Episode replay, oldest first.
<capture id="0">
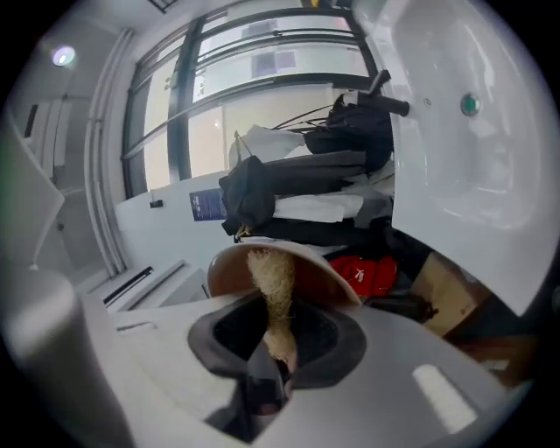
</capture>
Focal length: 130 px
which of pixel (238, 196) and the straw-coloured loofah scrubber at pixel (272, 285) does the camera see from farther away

pixel (238, 196)

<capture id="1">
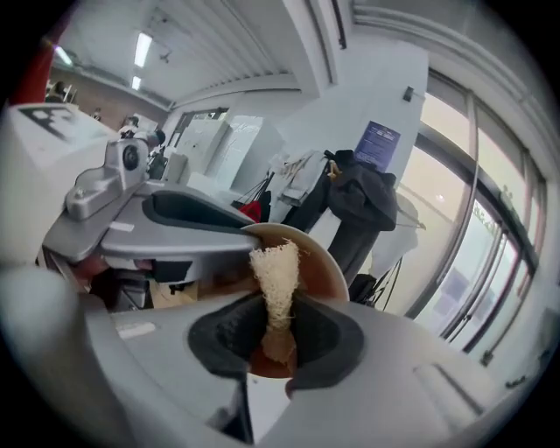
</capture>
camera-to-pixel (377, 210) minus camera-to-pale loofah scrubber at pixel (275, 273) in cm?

43.2

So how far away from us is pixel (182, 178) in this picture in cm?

117.9

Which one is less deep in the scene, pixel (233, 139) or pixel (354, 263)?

pixel (354, 263)

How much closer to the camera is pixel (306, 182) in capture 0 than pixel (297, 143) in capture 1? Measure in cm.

50.9

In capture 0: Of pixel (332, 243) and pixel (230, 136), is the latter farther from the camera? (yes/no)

Yes

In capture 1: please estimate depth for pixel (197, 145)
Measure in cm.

114.8

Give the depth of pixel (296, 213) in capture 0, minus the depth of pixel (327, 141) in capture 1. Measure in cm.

-39.0

